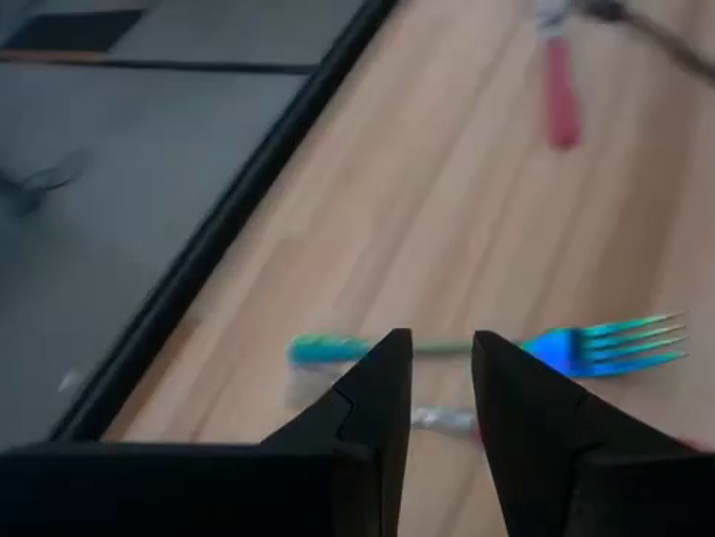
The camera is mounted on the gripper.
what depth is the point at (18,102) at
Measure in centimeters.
310.3 cm or so.
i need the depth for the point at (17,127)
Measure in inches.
That's 114.3 in.
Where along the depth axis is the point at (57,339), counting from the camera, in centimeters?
Looks like 177.5 cm.
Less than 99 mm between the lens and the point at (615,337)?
no
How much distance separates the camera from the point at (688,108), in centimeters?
27.1 cm from the camera.
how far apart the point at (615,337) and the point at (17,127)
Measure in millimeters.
3462 mm or so.
